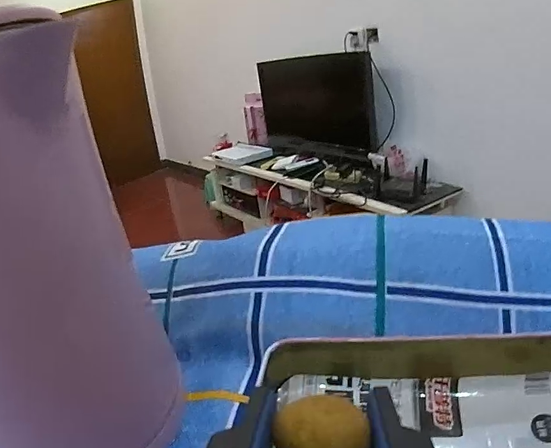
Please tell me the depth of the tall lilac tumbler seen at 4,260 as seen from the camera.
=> I'd estimate 12.3cm.
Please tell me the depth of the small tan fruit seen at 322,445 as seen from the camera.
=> I'd estimate 9.0cm.
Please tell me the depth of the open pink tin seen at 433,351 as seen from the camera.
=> I'd estimate 17.7cm.
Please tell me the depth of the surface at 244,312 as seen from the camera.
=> I'd estimate 24.6cm.
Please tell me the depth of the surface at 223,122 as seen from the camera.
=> I'd estimate 292.3cm.
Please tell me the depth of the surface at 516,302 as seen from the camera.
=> I'd estimate 20.4cm.
